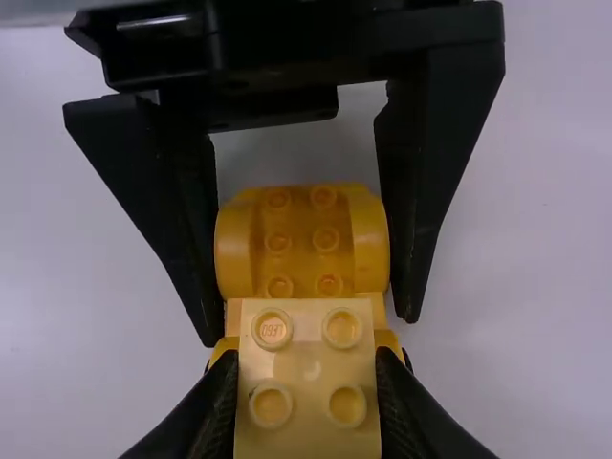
* **camera range to the spot at pixel (x=417, y=331) (inches):** 5.3
* **camera range to the spot at pixel (x=76, y=311) (inches):** 5.7
* **camera range to the spot at pixel (x=378, y=288) (inches):** 4.3
* **camera range to the spot at pixel (x=578, y=362) (inches):** 5.0
* **camera range to the spot at pixel (x=412, y=26) (inches):** 3.3
* **camera range to the spot at pixel (x=291, y=208) (inches):** 4.5
* **the spot at pixel (x=433, y=68) depth (from camera) (inches):** 3.4
